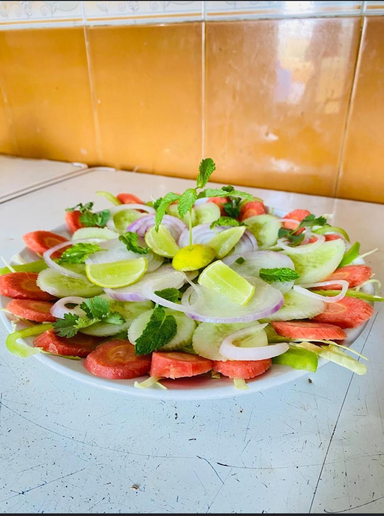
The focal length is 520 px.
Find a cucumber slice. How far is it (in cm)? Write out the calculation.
Location: (217, 335)
Endpoints: (192, 342), (265, 333)
Size in the image = sqrt((265 - 192)^2 + (342 - 333)^2) = 74 px
Real size ≈ 4.2 cm
Distance = focal length * real size / size in the image = 520 * 4.2 / 74 = 29.5 cm
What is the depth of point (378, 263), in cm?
42.8
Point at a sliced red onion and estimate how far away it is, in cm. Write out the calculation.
Location: (229, 308)
Endpoints: (152, 300), (283, 301)
Size in the image = sqrt((283 - 152)^2 + (301 - 300)^2) = 131 px
Real size ≈ 7.9 cm
Distance = focal length * real size / size in the image = 520 * 7.9 / 131 = 31.4 cm
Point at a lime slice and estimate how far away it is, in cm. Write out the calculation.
Location: (116, 272)
Endpoints: (88, 276), (146, 268)
Size in the image = sqrt((146 - 88)^2 + (276 - 268)^2) = 59 px
Real size ≈ 3.9 cm
Distance = focal length * real size / size in the image = 520 * 3.9 / 59 = 34.4 cm
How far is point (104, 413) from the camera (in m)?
0.29
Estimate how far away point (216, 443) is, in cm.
27.7
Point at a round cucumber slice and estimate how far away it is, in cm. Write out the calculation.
Location: (126, 313)
Endpoints: (85, 334), (151, 301)
Size in the image = sqrt((151 - 85)^2 + (334 - 301)^2) = 74 px
Real size ≈ 4.6 cm
Distance = focal length * real size / size in the image = 520 * 4.6 / 74 = 32.3 cm
